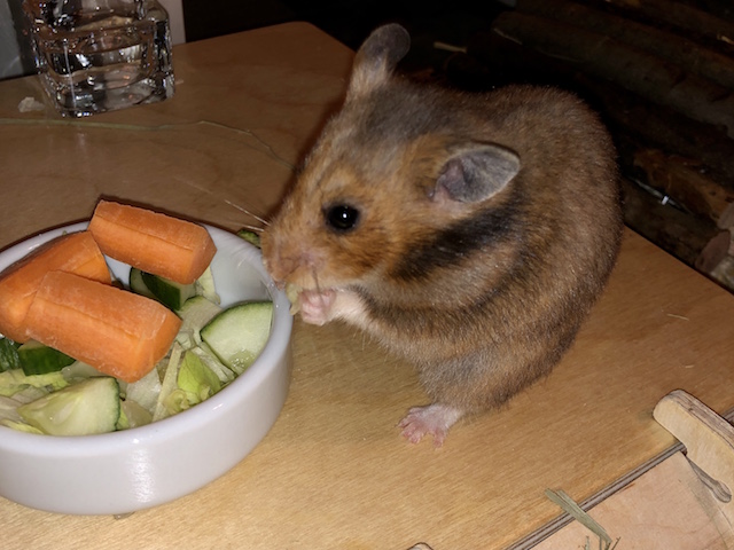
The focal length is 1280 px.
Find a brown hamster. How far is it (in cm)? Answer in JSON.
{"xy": [452, 228], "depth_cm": 29.3}
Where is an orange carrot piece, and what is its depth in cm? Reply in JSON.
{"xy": [101, 324], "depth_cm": 28.1}
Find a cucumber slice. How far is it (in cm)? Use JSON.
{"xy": [76, 409], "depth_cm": 27.7}
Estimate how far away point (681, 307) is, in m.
0.350
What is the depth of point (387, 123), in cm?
29.0
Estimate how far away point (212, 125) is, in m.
0.412
